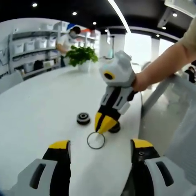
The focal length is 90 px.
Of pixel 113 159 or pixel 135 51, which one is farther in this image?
pixel 135 51

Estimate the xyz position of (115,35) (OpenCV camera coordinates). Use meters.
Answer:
(1.025, -3.877, 4.283)

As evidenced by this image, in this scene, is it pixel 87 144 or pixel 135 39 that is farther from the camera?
pixel 135 39

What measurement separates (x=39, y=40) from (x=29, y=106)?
205.7 cm

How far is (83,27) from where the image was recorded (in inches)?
121.40

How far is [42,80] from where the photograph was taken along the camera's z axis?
0.683 m

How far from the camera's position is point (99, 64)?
1466mm

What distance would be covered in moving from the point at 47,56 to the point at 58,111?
2849mm

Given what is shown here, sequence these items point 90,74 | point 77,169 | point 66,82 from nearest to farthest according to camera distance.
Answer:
point 77,169, point 66,82, point 90,74

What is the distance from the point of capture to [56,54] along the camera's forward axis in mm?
2427

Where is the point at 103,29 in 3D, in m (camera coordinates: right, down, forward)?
(0.319, -4.186, 4.105)

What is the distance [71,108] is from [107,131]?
16.9 cm

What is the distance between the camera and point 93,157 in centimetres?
16.3

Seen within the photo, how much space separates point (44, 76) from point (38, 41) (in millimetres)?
1499

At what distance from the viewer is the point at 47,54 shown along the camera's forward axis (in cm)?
224.2

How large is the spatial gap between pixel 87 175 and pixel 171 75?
0.391m

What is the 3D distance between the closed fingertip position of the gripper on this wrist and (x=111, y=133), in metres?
0.124

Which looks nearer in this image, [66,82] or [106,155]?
[106,155]

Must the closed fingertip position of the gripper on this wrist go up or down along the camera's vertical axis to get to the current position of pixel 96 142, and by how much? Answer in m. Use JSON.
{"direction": "down", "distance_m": 0.051}

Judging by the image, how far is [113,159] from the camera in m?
0.158

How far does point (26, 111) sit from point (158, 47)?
5.884m

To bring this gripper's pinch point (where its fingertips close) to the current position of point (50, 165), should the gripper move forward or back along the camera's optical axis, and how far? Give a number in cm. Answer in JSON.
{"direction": "back", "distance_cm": 6.6}

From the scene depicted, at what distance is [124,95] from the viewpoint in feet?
0.641

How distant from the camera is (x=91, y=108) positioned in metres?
0.333

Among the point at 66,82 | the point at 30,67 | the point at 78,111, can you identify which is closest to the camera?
the point at 78,111

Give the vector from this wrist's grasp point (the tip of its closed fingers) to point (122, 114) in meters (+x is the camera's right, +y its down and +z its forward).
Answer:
(0.051, -0.025, 0.078)

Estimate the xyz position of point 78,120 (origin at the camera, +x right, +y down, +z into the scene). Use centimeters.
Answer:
(-5.8, 6.7, 24.7)
